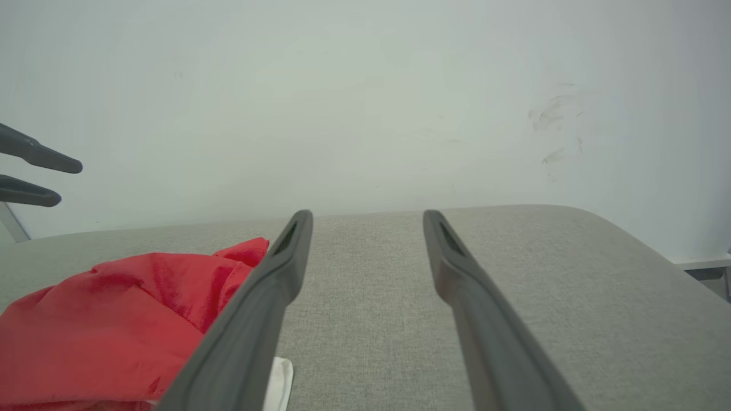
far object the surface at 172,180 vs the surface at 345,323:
surface at 172,180
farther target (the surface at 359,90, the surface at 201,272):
surface at 359,90
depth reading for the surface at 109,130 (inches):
24
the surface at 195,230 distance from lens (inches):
18
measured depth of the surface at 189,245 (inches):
16
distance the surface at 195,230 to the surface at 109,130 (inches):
15
